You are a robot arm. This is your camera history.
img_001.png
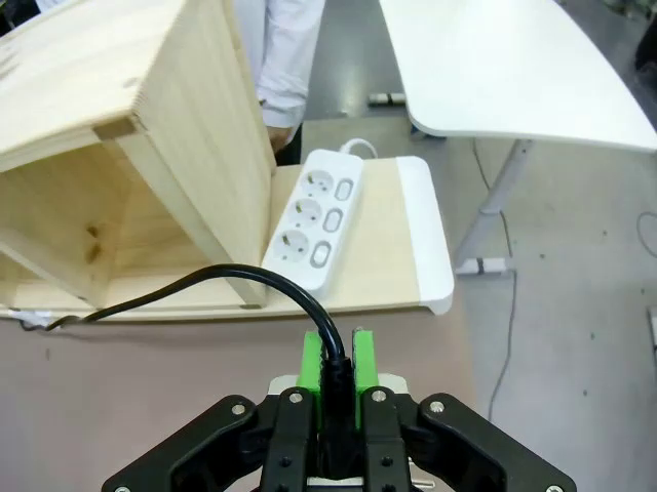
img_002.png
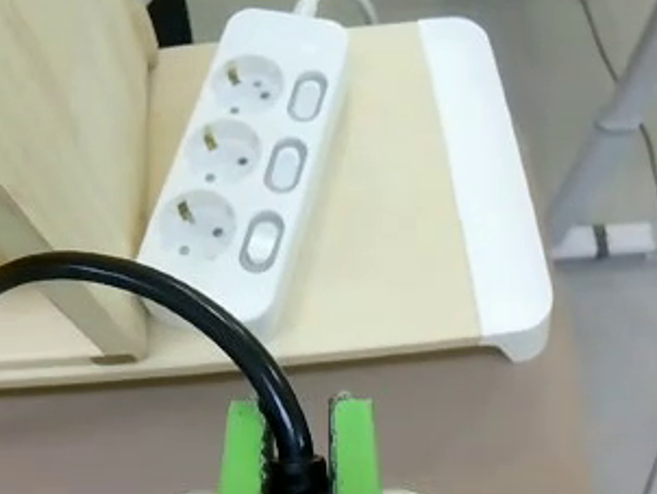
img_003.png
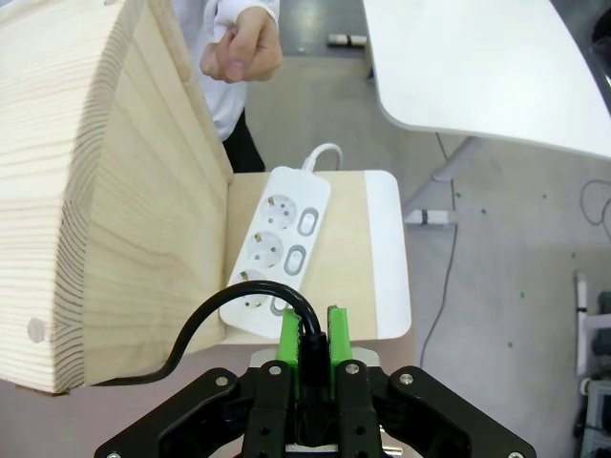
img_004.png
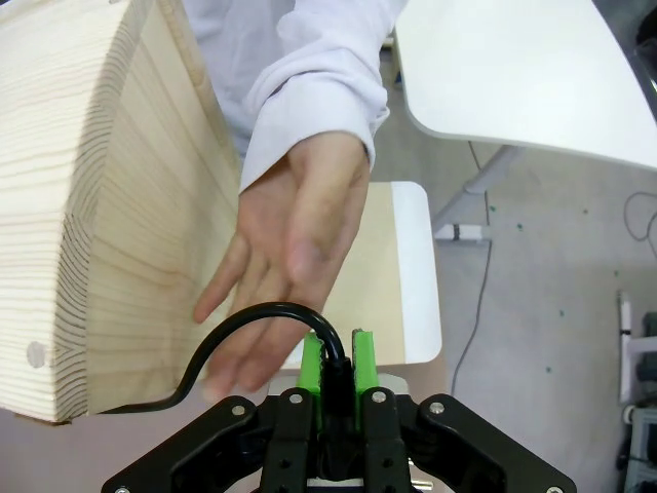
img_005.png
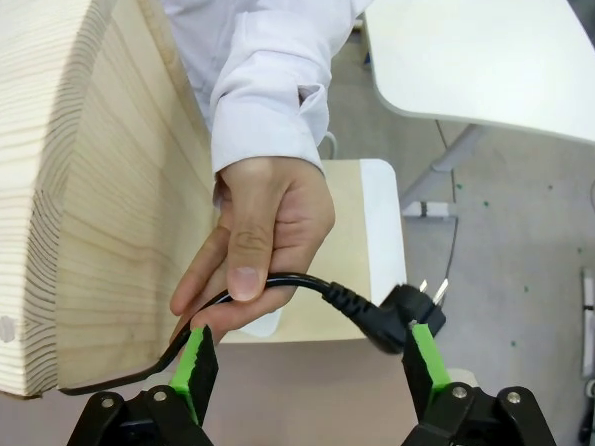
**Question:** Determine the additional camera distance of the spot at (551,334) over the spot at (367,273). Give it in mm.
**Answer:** 905 millimeters.

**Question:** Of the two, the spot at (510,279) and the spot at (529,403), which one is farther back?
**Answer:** The spot at (510,279).

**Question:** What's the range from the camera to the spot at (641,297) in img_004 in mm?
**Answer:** 1380 millimeters.

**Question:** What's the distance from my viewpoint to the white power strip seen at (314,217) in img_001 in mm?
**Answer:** 402 millimeters.

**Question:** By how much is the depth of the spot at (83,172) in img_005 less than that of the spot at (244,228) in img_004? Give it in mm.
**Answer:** 123 millimeters.

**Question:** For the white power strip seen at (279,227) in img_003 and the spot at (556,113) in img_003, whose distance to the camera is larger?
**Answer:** The spot at (556,113) in img_003.

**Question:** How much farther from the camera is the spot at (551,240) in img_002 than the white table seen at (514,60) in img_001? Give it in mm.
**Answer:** 670 millimeters.

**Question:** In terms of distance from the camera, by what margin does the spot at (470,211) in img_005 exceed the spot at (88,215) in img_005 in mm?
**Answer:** 1292 millimeters.

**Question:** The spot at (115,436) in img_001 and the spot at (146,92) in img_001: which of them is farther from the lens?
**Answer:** The spot at (115,436) in img_001.

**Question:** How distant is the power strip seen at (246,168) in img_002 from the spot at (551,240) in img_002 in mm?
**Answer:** 1055 millimeters.

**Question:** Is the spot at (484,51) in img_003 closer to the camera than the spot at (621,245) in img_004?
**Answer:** Yep.

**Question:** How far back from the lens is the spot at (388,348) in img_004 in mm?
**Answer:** 371 millimeters.

